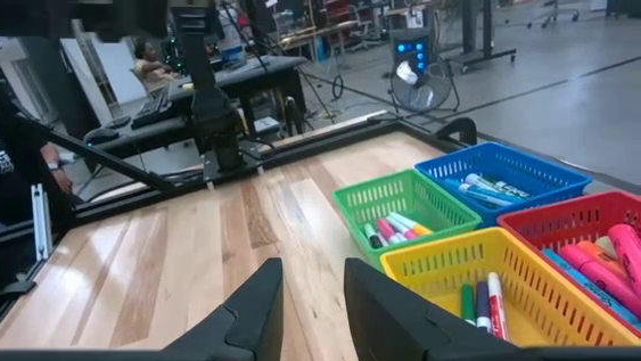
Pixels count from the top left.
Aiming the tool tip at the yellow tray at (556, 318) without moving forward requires 19 centimeters right and 12 centimeters down.
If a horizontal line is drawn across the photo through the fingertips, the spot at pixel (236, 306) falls below it.
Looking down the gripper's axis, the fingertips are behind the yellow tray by 13 centimeters.
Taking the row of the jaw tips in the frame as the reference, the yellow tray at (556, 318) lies below it.
